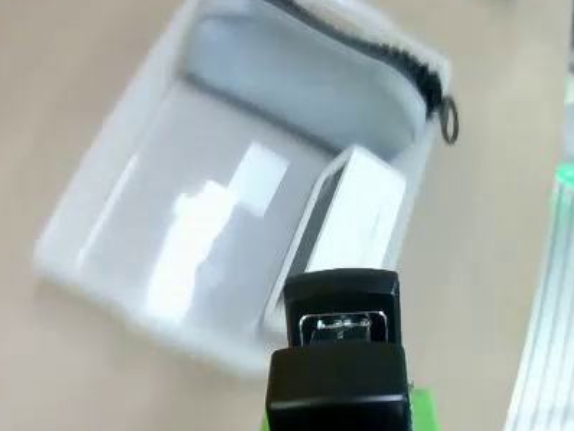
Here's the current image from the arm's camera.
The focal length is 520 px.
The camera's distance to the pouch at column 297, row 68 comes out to 38.8 centimeters.
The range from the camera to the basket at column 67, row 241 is 31.6 centimeters.
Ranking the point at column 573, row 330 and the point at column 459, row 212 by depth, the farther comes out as the point at column 573, row 330.
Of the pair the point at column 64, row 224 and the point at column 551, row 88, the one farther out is the point at column 551, row 88.
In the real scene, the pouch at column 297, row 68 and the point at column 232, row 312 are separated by 19.0 centimeters, point to point.
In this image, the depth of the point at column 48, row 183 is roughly 36.5 centimeters.
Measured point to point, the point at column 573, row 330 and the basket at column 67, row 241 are 69.2 centimeters apart.
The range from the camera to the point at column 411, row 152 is 40.2 centimeters.
